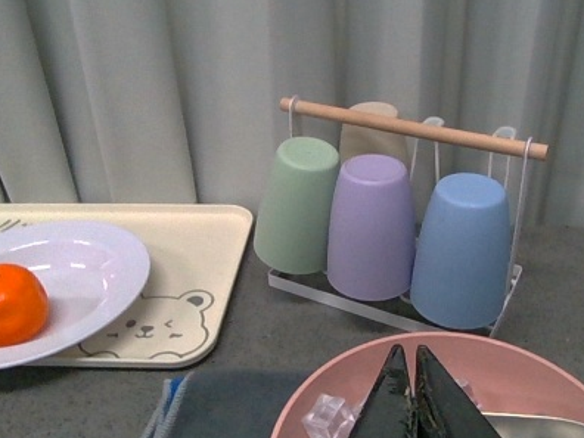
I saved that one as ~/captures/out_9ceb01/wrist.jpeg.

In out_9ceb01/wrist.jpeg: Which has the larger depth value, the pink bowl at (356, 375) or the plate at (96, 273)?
plate
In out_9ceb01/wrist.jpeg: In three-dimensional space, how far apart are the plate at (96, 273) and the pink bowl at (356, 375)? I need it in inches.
14.3
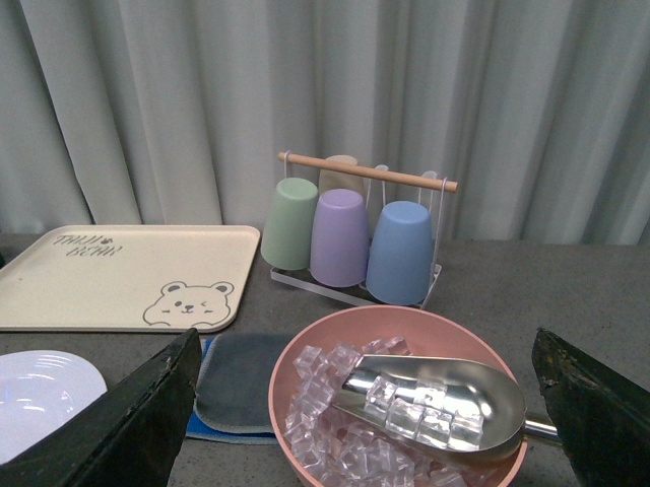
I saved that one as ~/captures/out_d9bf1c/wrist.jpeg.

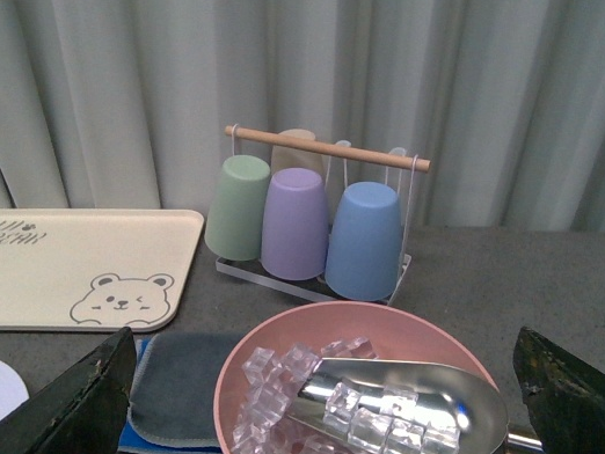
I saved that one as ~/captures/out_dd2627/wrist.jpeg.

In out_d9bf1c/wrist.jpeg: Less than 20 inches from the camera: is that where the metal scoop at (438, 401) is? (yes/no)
yes
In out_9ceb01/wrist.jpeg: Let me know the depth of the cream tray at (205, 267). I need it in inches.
25.3
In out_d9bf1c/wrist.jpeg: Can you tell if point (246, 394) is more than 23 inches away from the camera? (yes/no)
no
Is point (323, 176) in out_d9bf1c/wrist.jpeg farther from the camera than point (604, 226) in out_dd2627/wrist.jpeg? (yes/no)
no
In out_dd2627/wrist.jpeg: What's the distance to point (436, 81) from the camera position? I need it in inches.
25.5
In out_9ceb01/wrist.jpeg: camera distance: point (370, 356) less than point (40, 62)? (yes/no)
yes
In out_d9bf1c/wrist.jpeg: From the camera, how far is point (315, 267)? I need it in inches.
20.6
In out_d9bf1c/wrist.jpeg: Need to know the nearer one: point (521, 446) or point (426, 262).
point (521, 446)
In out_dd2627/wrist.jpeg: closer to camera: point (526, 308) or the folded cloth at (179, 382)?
folded cloth at (179, 382)
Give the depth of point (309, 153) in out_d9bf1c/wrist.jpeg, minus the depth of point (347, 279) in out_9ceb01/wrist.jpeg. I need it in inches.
6.5
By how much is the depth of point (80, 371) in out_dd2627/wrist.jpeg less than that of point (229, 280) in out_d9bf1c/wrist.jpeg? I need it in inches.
20.9
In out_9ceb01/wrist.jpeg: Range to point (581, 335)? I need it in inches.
20.3
